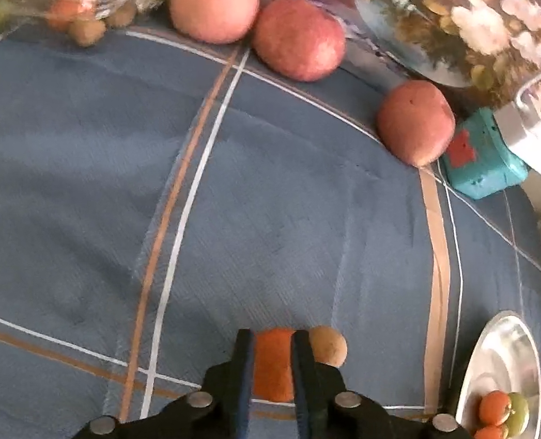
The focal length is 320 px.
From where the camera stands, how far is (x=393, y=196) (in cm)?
23.9

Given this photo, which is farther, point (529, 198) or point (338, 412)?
point (529, 198)

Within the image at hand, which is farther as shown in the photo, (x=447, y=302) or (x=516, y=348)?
(x=516, y=348)

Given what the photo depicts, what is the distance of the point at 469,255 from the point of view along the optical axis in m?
0.266

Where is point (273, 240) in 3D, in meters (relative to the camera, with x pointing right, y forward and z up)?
(0.001, 0.177, -0.012)

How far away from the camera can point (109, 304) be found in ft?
0.415

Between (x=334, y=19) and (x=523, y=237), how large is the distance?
42.9 cm

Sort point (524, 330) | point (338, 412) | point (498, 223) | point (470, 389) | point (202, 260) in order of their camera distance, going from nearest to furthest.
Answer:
point (338, 412), point (202, 260), point (470, 389), point (524, 330), point (498, 223)

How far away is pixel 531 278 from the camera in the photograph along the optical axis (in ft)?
1.176

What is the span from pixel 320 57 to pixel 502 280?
1.018 ft

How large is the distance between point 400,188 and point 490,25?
210 millimetres

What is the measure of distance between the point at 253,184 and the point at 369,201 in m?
0.090

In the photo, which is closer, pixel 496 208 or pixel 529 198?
pixel 496 208

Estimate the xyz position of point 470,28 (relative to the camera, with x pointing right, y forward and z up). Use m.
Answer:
(0.196, 0.227, 0.198)

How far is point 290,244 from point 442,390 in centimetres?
16.9

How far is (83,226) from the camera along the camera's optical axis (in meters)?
0.133

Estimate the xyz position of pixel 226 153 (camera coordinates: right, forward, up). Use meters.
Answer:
(-0.026, 0.184, 0.039)

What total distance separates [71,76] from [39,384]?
176mm

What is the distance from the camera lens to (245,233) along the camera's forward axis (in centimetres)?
17.1

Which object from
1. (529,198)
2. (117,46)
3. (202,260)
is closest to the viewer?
(202,260)

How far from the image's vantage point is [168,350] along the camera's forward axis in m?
0.131

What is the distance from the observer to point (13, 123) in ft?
0.431

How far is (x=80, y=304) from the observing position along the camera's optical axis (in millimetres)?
120
